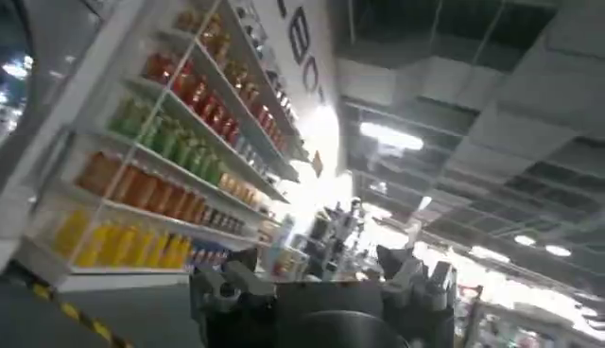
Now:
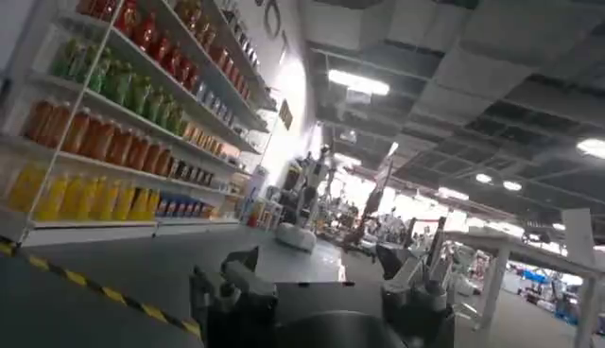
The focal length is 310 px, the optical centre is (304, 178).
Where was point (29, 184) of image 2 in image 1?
[75, 230]
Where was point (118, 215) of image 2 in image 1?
[150, 262]
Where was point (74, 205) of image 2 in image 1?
[111, 251]
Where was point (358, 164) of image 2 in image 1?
[388, 215]
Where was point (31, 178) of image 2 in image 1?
[77, 224]
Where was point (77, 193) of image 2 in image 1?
[116, 239]
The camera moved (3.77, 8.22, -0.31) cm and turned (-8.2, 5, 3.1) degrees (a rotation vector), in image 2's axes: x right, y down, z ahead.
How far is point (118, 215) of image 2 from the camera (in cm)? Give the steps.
Match in image 1: (150, 262)
Lens distortion: small
Corrected for the turn = (150, 262) rotated by (8.2, -5, -3.1) degrees = (124, 228)
Shift in y = 228 - 215 = 13 px
Pixels from centre = 228 - 178 = 50 px
Depth = (focal length * move down - pixels from centre * move ahead) / shift = (310 * 8.22 - 50 * (-0.31)) / 13 = (2548.2 - (-15.5)) / 13 = 2563.7 / 13 = 197.2 cm
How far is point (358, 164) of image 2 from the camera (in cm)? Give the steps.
Match in image 1: (388, 215)
Lens distortion: small
Corrected for the turn = (388, 215) rotated by (8.2, -5, -3.1) degrees = (360, 166)
Shift in x = 360 - 358 = 2 px, too small to triangulate
Estimated depth ≈ 679.0 cm
